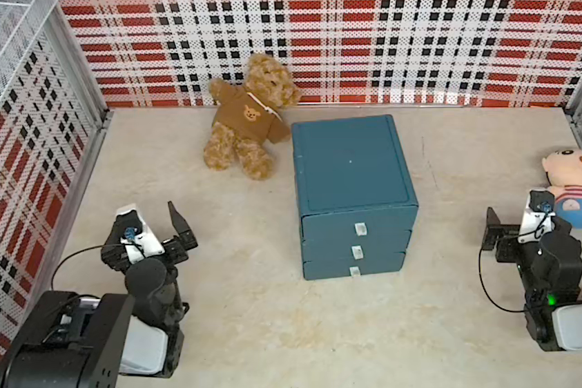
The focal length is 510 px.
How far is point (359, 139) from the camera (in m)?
0.888
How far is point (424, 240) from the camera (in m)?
1.014
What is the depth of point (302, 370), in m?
0.851
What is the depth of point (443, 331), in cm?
89.7
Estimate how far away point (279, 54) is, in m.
1.183
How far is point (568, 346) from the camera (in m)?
0.666
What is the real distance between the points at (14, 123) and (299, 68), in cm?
60.9
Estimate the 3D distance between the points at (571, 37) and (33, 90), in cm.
115.2
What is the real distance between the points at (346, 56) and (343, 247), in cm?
51.3
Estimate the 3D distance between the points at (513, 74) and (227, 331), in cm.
87.4
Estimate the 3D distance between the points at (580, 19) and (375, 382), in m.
0.861
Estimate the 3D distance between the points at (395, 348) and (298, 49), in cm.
67.8
